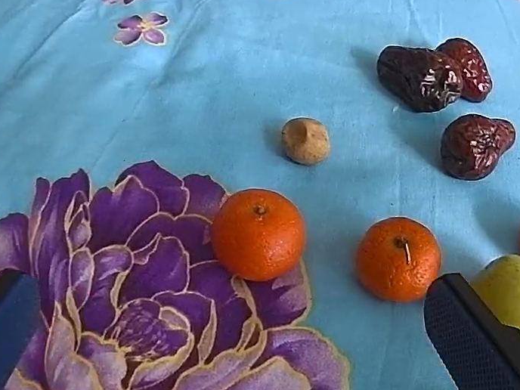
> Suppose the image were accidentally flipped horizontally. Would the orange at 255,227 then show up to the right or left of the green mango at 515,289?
right
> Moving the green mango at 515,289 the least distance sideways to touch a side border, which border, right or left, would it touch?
right
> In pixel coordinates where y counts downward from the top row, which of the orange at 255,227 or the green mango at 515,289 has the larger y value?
the green mango
